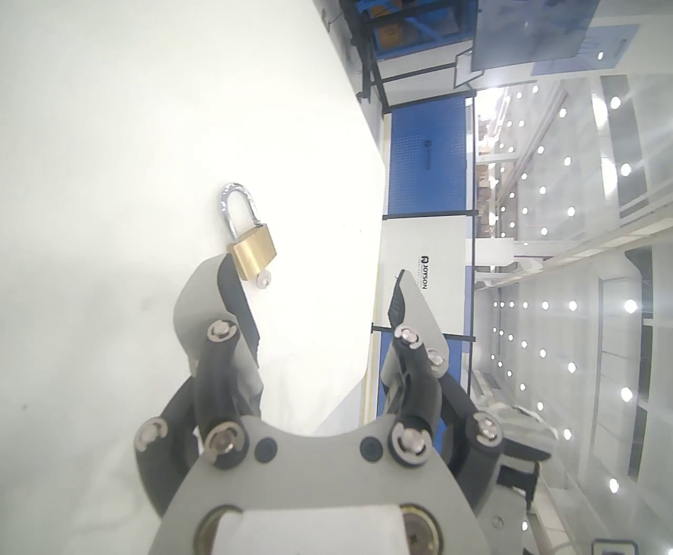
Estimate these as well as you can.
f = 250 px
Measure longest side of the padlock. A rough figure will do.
10 centimeters
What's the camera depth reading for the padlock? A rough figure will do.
22 centimeters
